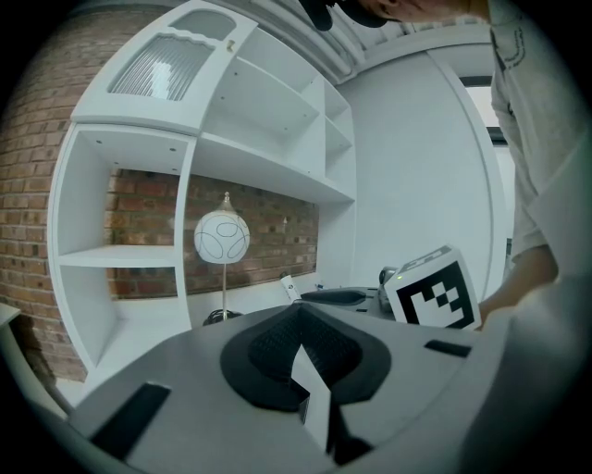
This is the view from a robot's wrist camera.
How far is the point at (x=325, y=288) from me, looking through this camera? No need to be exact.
around 80 centimetres
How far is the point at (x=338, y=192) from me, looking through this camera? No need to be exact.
around 58 centimetres
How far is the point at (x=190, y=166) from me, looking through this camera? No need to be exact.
around 22 centimetres
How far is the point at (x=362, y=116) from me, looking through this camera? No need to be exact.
around 65 centimetres
